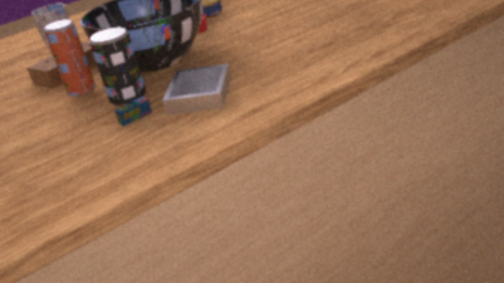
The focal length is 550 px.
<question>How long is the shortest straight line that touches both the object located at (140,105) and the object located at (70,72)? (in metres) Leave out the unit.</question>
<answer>0.166</answer>
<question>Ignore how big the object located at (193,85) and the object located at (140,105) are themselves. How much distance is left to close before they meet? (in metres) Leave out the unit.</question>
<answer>0.027</answer>
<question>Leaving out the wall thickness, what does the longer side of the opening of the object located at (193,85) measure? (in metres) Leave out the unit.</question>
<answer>0.099</answer>
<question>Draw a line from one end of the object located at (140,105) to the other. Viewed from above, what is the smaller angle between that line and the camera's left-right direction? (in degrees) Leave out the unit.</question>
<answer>41</answer>
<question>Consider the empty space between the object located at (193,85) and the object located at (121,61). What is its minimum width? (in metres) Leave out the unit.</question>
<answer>0.055</answer>
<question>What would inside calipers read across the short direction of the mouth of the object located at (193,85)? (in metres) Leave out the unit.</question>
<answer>0.078</answer>
